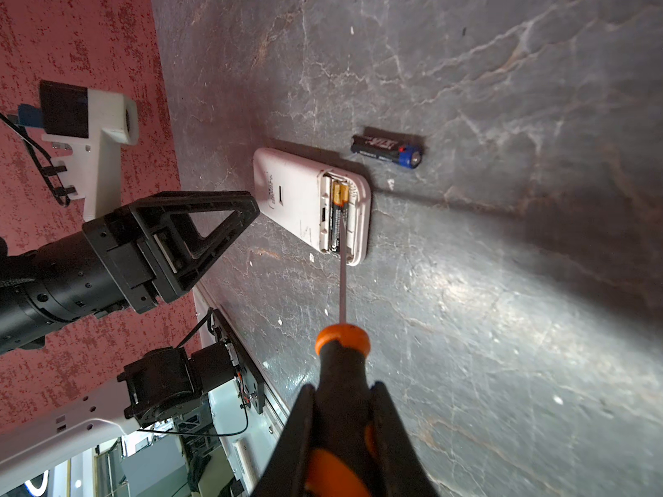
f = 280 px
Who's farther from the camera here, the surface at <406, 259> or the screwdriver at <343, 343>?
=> The surface at <406, 259>.
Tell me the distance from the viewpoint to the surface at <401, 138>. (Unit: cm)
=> About 13.9 cm.
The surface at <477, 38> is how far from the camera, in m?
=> About 0.102 m.
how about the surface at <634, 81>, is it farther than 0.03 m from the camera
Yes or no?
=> Yes.
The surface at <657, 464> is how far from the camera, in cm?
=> About 9.0 cm.
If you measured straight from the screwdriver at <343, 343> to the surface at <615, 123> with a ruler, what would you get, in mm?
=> About 104 mm.
